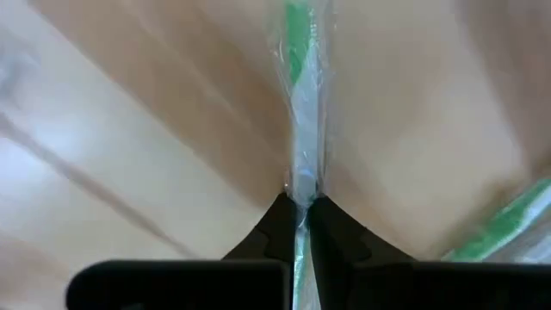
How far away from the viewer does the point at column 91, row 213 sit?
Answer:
Somewhere near 4.0 inches.
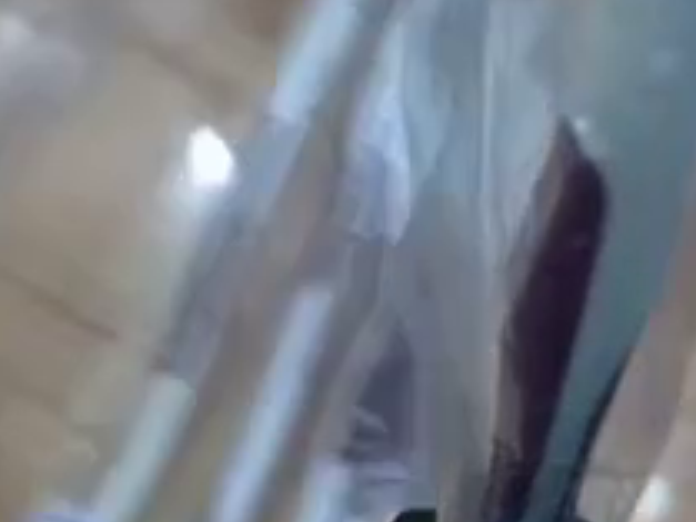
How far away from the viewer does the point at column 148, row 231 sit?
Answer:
Somewhere near 9.8 inches.
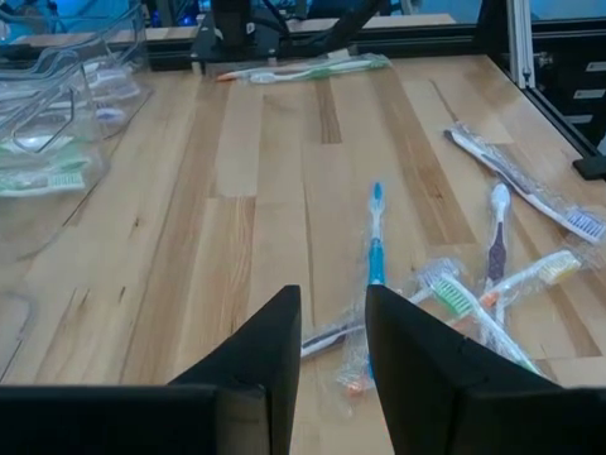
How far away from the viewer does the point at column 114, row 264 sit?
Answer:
Somewhere near 12.5 inches.
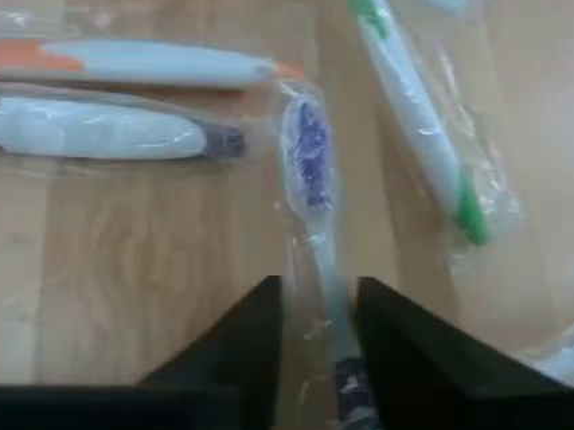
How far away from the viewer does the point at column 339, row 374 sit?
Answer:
Somewhere near 3.6 inches.
